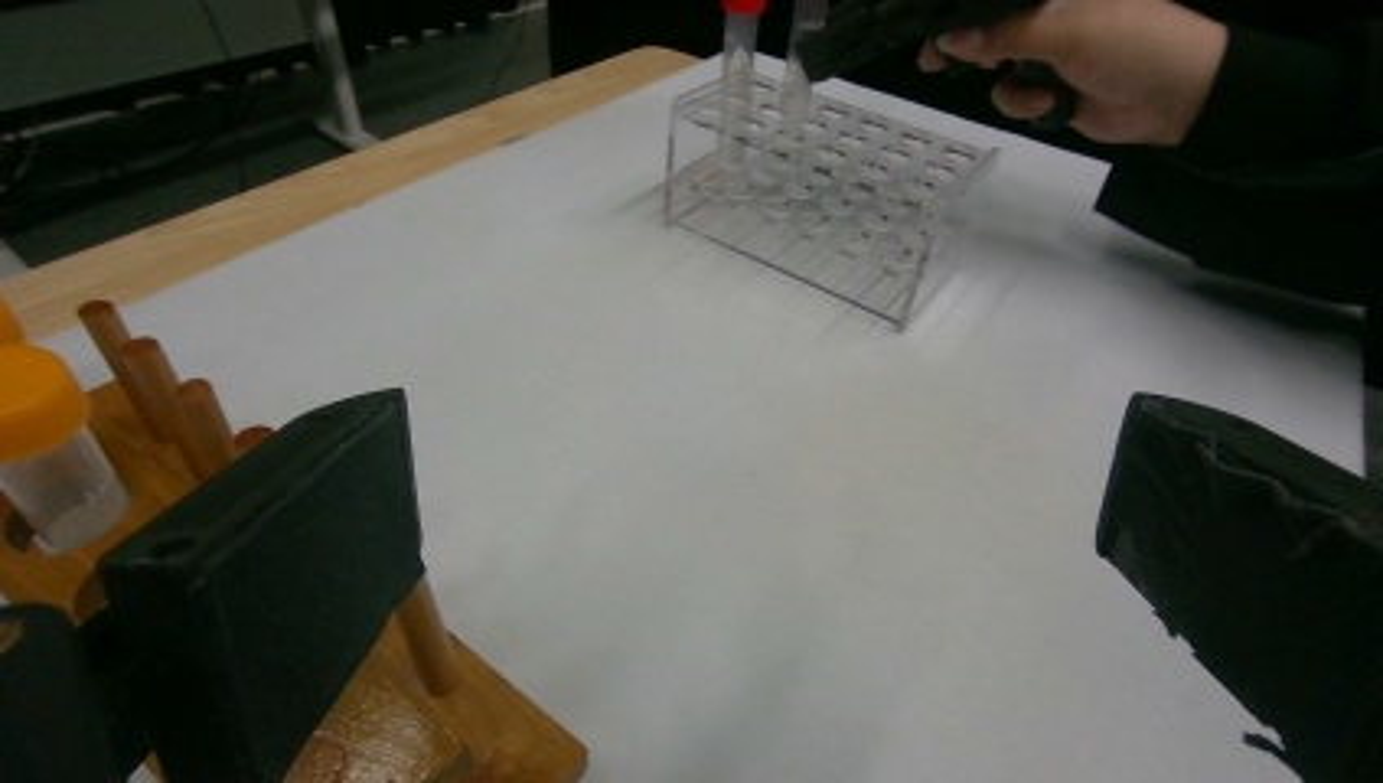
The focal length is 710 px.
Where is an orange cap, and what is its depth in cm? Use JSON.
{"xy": [44, 406], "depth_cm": 12.6}
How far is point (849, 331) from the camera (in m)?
0.359
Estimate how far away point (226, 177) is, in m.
1.604
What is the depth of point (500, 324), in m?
0.343
